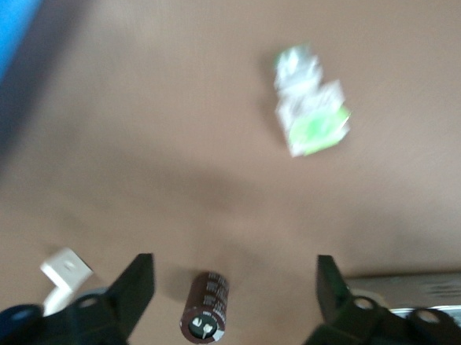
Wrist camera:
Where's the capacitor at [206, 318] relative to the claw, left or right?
Confirmed: left.
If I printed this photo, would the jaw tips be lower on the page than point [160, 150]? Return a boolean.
True.
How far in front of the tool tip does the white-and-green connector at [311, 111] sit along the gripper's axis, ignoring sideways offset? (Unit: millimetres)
I'd say 29 mm.
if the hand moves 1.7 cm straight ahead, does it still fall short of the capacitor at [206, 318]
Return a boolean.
true
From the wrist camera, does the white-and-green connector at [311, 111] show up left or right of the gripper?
Should be right.
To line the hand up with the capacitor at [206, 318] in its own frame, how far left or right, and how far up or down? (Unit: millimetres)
In the tool frame, pointing the fingers straight at the capacitor at [206, 318] calls for a shift of 21 mm to the left and 43 mm down.
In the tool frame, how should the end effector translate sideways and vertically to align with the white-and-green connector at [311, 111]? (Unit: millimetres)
Move 45 mm to the right and 89 mm up.
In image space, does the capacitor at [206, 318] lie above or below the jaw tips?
The capacitor at [206, 318] appears below the jaw tips in the camera image.
